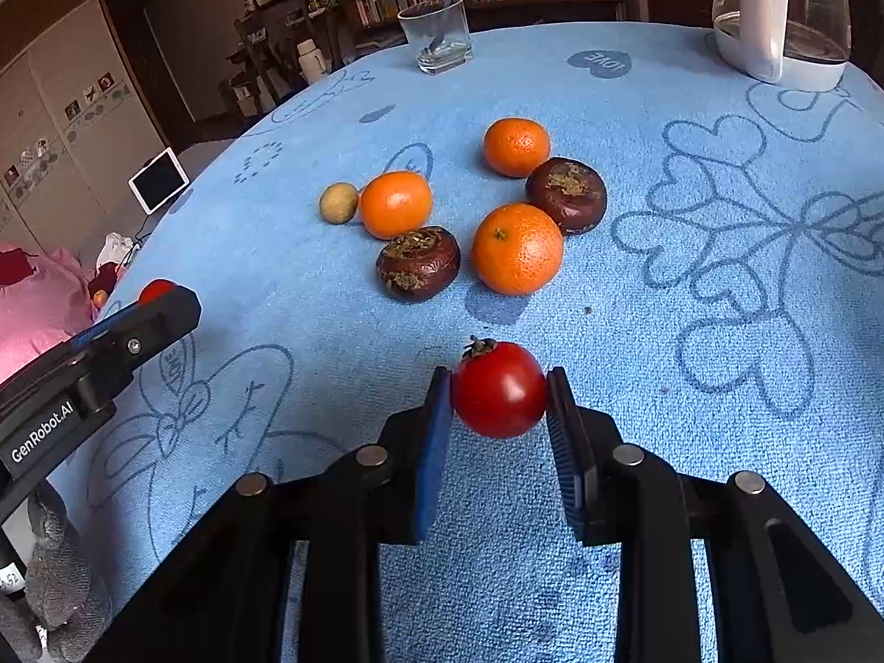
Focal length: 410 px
If I poke the left side of the orange fruit near (517, 247), as seen in the image, does it move closer to the small yellow fruit near (337, 202)? no
If a strip of tape covers one side edge of the picture far enough to hide the orange fruit near (517, 247) but not the small yellow fruit near (337, 202), which edge is it on: left or right? right
